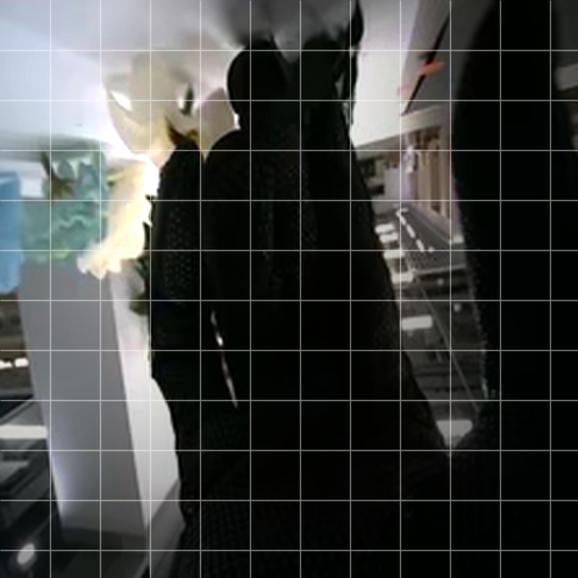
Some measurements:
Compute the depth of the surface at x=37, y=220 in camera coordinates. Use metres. 0.151 m.
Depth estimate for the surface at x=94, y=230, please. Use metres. 0.159 m.
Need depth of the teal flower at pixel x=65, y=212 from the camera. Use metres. 0.151 m.
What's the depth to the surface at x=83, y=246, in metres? 0.157 m.
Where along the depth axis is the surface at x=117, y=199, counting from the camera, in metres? 0.215 m.
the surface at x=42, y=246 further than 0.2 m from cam No.
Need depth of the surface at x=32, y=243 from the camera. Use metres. 0.150 m.
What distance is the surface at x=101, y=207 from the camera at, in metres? 0.159 m.
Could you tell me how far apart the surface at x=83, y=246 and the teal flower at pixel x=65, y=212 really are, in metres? 0.012 m.
